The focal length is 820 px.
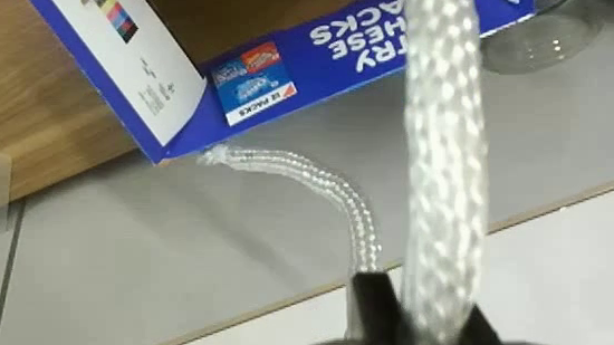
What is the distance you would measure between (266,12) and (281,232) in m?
0.190

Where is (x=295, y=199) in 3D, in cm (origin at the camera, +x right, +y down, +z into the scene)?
(-1.0, 2.2, 65.9)

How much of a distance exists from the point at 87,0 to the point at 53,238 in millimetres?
351

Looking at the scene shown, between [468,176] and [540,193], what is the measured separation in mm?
444

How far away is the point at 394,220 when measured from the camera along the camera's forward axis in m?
0.598

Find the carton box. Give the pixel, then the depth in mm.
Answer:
(325, 46), 513 mm

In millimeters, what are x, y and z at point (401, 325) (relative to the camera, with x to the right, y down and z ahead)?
(17, 27, 145)

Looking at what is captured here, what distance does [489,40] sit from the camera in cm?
70.6

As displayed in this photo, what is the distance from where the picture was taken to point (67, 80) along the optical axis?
27.82 inches

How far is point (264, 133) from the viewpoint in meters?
0.740

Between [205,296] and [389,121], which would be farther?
[389,121]

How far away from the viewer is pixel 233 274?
2.021 feet

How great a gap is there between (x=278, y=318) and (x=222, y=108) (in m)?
0.157

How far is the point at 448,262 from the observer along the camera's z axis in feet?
0.481

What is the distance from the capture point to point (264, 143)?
72.9 centimetres

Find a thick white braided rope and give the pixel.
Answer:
(443, 89)

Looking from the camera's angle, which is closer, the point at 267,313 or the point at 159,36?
the point at 159,36

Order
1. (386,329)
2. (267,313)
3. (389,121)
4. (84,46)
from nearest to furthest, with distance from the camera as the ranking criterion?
1. (386,329)
2. (84,46)
3. (267,313)
4. (389,121)

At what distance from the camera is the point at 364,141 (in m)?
0.680
